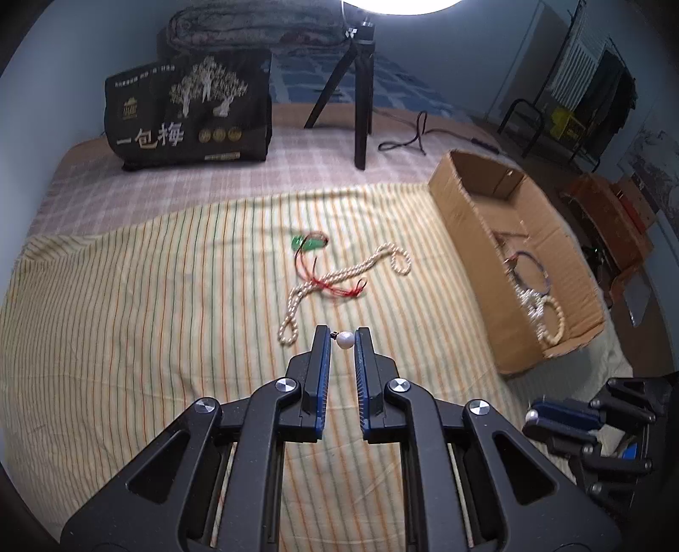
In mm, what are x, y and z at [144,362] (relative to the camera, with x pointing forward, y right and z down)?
(152, -153, 74)

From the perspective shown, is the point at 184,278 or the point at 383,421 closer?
the point at 383,421

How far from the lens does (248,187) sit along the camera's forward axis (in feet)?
0.891

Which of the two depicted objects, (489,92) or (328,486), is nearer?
(328,486)

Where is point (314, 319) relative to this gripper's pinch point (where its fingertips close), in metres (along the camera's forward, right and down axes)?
(0.072, -0.020, 0.006)

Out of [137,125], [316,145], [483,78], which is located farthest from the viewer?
[483,78]

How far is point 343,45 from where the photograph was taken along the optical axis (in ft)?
2.491

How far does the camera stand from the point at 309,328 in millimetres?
198

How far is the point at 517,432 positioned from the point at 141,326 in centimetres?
24.4

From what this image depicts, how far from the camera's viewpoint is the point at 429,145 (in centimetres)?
40.5

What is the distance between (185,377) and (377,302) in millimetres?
168

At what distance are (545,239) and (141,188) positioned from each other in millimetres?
540

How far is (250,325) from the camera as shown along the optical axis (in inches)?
7.54

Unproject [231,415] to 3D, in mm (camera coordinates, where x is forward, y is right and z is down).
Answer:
(69, -35, 47)

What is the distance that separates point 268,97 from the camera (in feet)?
0.824

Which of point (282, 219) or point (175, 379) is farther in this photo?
point (282, 219)

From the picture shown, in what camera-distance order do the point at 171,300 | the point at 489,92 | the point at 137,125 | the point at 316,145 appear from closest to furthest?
the point at 171,300 → the point at 137,125 → the point at 316,145 → the point at 489,92

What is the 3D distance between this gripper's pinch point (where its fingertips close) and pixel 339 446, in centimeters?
9.3

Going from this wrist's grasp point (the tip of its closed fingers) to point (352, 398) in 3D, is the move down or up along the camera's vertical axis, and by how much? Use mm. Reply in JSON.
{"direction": "down", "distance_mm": 60}

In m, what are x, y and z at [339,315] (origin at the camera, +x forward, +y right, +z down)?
(0.208, -0.001, 0.038)

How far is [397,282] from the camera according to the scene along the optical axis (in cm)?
23.6

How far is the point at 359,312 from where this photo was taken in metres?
0.212

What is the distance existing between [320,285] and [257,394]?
0.145 metres

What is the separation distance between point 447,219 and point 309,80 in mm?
574

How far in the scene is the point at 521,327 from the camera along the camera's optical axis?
0.169 m

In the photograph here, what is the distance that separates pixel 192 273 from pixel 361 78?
0.959 feet

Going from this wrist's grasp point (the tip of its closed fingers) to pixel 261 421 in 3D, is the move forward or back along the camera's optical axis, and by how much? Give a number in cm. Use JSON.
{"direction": "back", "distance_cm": 6.8}
